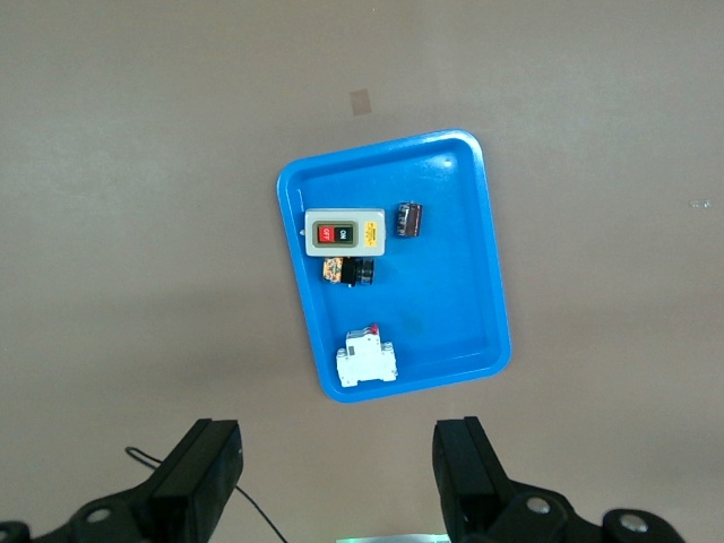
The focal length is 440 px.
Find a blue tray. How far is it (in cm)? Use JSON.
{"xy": [436, 300], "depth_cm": 61.3}
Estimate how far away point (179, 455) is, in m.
0.173
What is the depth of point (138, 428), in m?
0.645
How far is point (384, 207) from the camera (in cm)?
58.8
